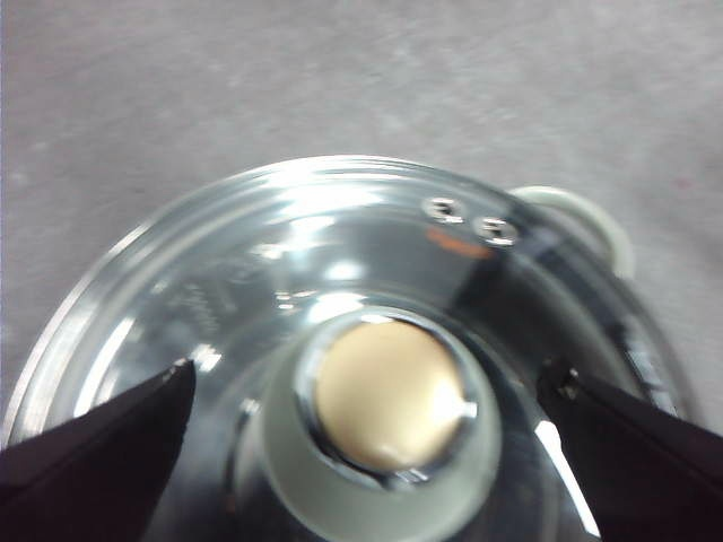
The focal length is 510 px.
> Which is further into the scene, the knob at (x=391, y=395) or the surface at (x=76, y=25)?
the surface at (x=76, y=25)
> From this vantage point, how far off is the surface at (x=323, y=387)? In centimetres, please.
approx. 13.5 centimetres
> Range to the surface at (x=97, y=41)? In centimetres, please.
approx. 46.1 centimetres
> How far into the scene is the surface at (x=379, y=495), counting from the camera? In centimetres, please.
approx. 13.3 centimetres
